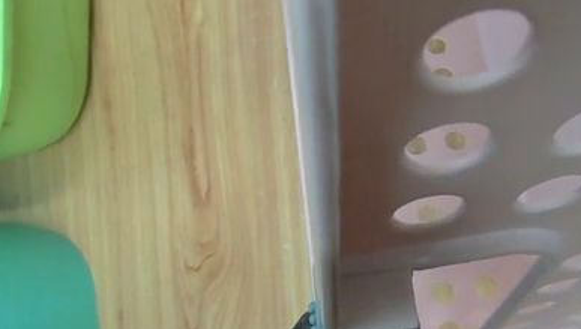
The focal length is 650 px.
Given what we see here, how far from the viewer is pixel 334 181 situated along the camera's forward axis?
76mm

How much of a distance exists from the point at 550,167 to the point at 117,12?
41.8 cm

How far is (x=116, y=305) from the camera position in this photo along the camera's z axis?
1.495 feet

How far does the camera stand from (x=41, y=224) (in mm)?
508

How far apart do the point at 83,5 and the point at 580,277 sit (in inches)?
16.11

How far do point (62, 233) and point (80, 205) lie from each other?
0.030 m

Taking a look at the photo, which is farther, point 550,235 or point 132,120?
point 132,120

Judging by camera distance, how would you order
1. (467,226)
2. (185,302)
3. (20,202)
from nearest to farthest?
(467,226), (185,302), (20,202)

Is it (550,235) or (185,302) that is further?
(185,302)

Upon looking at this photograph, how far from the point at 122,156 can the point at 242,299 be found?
0.451 ft

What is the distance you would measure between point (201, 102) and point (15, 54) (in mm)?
110

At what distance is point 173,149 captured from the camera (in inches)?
16.83

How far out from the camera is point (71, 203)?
1.600 feet

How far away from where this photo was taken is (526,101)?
2.76 inches

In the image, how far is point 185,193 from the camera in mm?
419

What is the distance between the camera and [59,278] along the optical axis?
45.6cm

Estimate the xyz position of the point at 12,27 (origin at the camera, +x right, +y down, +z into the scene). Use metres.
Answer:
(-0.160, -0.077, 0.406)

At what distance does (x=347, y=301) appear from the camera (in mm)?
106

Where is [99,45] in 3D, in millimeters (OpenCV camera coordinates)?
(-129, -79, 473)

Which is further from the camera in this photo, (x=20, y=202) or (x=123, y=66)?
(x=20, y=202)

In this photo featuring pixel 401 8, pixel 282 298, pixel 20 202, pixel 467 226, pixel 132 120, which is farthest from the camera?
pixel 20 202

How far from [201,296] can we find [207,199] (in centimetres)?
6.1

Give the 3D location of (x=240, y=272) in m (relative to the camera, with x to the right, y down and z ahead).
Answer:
(-0.029, 0.065, 0.390)
